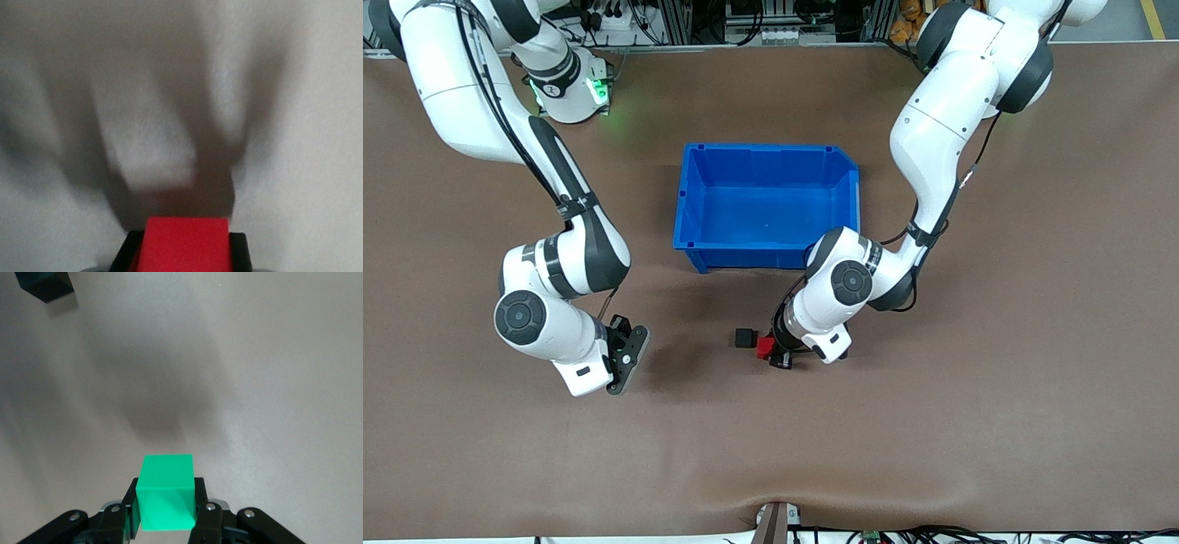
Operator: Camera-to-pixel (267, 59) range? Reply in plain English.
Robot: Around 124 millimetres.
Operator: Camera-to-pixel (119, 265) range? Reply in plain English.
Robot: Around 133 millimetres.
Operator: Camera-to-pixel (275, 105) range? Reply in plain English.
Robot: Around 135 millimetres.
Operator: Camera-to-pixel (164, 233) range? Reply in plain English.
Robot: Around 148 millimetres.
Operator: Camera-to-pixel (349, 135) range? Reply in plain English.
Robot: Around 144 millimetres.
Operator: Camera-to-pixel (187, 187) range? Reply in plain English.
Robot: Around 156 millimetres.
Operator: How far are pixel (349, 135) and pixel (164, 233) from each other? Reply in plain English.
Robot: Roughly 85 millimetres.
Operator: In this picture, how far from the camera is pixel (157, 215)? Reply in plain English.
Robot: Maybe 163 millimetres.
